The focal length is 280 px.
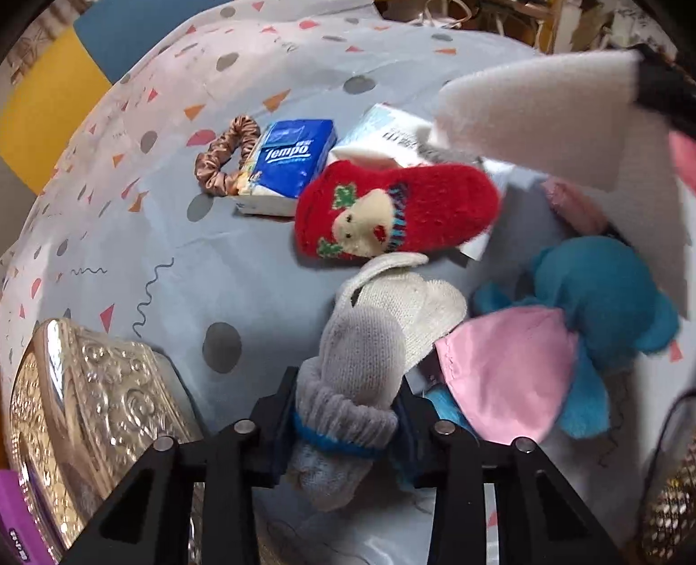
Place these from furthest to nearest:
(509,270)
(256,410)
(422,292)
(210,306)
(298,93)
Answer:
1. (298,93)
2. (210,306)
3. (509,270)
4. (422,292)
5. (256,410)

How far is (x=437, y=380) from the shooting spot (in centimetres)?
12.5

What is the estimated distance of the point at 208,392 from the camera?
0.464 feet

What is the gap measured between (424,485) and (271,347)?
0.110 meters

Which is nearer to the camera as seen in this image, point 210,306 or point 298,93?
point 210,306

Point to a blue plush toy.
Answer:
(605,301)

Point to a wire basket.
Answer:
(678,503)

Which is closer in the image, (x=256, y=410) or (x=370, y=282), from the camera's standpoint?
(x=256, y=410)

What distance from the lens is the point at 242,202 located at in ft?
0.549

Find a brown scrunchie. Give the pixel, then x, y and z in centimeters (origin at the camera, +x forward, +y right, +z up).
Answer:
(228, 155), at (20.0, -9.9, 10.9)

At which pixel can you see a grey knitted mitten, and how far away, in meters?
(354, 360), 0.089 meters

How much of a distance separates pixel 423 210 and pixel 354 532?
165 millimetres

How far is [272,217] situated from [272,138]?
59 mm

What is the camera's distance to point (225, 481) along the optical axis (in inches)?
1.91

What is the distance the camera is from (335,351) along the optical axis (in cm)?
9.2

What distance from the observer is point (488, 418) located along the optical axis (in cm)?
9.2

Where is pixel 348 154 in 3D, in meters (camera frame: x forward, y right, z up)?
(0.146, 0.001, 0.073)

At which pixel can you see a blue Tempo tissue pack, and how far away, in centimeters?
[291, 162], 15.7 centimeters

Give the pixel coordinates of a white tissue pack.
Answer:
[385,131]

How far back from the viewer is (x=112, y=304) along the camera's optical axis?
0.178m

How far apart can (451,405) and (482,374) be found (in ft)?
0.061

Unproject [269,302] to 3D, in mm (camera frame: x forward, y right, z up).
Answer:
(156, -46, -11)

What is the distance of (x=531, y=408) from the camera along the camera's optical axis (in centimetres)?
8.6
